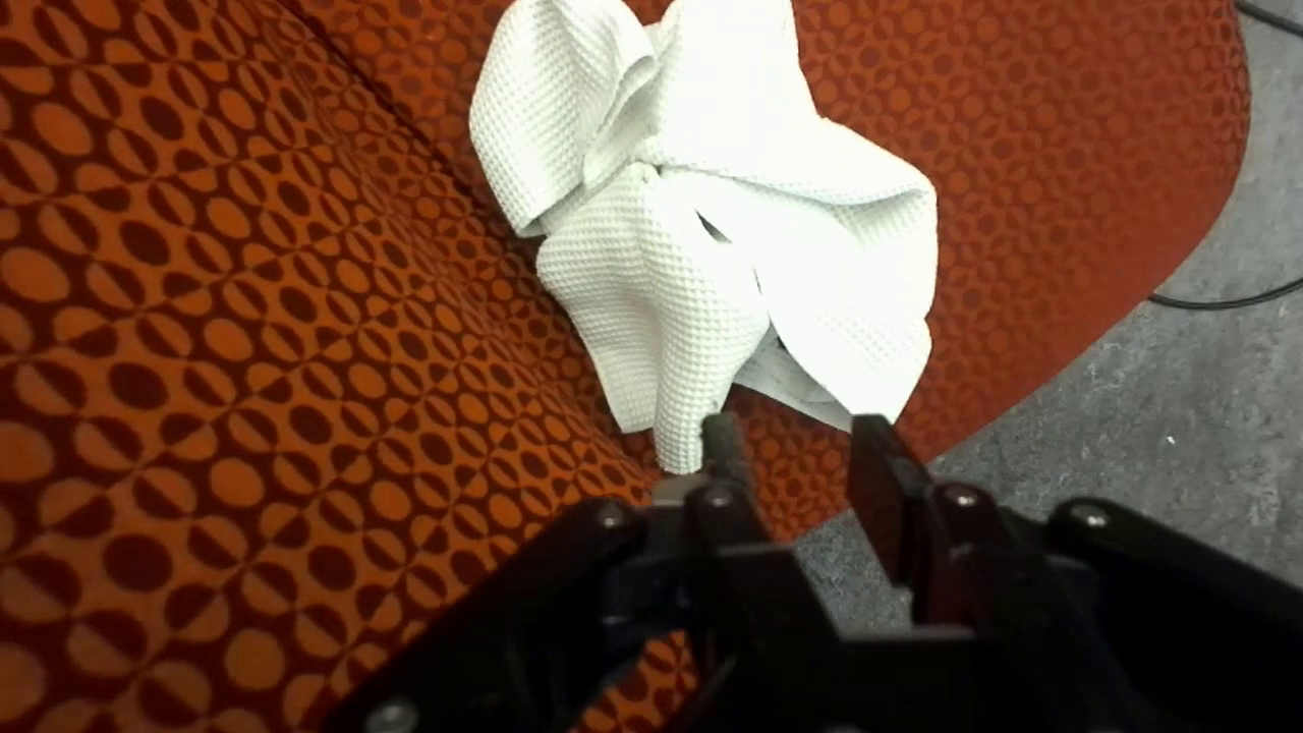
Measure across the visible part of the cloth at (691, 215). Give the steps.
Real size ≈ 18.9 cm
Opposite edges: (551, 292), (850, 130)
Apparent size = √((850 − 551)² + (292 − 130)²) = 340 px
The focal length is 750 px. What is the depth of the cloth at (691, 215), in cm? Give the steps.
Depth = focal length × real size / apparent size = 750 × 18.9 / 340 = 41.7 cm
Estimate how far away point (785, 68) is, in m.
0.404
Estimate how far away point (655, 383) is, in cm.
43.6
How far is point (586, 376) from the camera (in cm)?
45.2
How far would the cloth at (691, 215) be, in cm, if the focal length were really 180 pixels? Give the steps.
Depth = focal length × real size / apparent size = 180 × 18.9 / 340 = 10.0 cm
